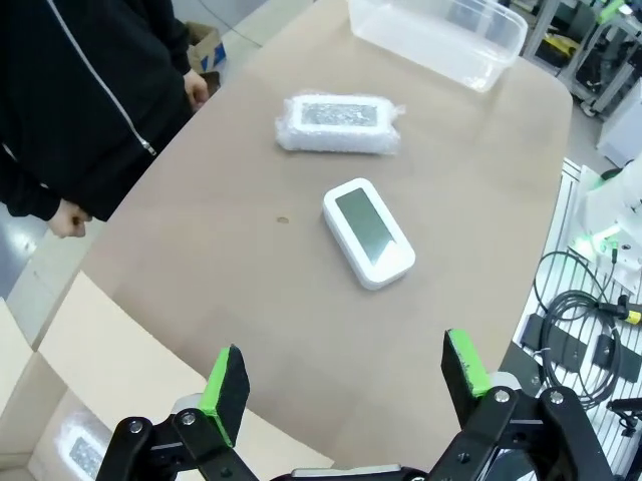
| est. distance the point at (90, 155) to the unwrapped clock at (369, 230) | 45.6cm |
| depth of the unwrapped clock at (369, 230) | 44.4cm |
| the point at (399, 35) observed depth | 55.8cm |
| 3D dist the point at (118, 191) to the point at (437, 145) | 56.9cm |
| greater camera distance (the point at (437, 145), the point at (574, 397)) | the point at (437, 145) |
